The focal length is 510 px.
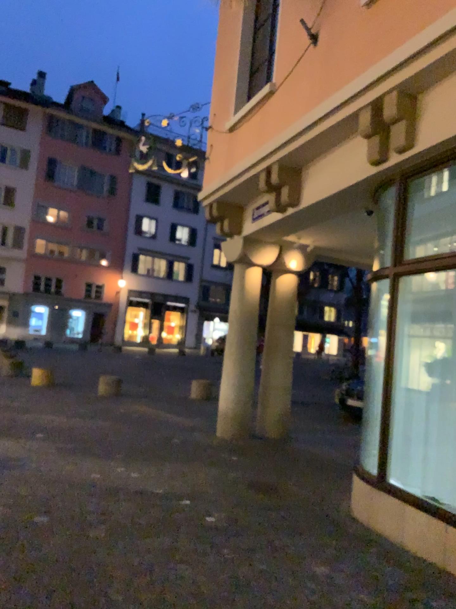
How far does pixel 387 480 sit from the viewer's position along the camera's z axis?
13.5 ft

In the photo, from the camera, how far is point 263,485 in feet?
16.0

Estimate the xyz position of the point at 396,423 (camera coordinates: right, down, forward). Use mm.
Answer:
(1351, 999, 4062)

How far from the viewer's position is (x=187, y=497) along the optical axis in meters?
4.27

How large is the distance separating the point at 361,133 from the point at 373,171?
13.3 inches

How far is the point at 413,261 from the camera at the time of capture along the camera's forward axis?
3.98 metres

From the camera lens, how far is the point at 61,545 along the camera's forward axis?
3158mm

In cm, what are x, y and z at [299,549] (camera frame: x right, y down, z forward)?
(48, 168, 340)

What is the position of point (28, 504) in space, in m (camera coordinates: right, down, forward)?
(-1.47, 1.53, 3.78)

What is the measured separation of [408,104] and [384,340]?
6.07ft

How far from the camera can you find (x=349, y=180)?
4.77m

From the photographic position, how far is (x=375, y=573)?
3.14m

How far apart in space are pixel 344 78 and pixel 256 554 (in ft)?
12.7

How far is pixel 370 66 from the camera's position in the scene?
13.1 feet

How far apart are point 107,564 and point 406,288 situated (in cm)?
288

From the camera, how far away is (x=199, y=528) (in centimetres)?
361
